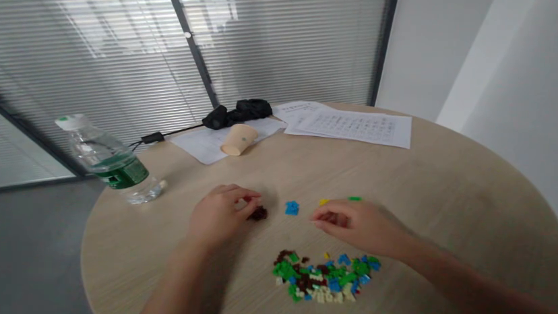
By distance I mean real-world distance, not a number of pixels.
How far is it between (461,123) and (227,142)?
1065 millimetres

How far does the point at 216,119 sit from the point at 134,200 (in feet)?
1.129

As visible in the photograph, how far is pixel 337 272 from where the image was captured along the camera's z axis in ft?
0.949

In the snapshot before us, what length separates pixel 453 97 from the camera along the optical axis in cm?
88.4

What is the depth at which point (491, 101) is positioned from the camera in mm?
847

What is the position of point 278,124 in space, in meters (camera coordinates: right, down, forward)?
(-0.001, -0.139, 0.659)

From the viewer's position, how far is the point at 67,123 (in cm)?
29.1

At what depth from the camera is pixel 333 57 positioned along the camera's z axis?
134.8 cm

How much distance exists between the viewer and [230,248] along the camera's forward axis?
336 mm

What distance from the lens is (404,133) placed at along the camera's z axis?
0.554 m

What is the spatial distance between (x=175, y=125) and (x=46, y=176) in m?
0.987

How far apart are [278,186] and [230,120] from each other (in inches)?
14.36

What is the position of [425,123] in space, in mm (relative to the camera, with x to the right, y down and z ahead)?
(420, -131, 594)

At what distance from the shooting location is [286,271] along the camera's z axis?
0.978 ft

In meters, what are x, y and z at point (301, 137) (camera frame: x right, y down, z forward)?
(0.061, -0.072, 0.582)

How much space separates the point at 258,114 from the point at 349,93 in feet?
3.223

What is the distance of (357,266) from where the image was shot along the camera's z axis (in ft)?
0.967
